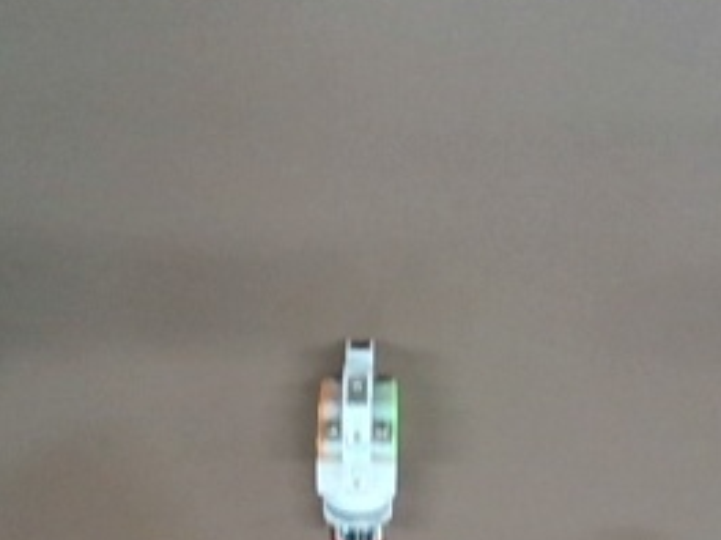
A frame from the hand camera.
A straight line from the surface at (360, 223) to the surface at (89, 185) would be 0.10 meters long.
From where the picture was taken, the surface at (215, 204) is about 0.39 meters away.
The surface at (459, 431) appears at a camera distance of 0.43 meters.
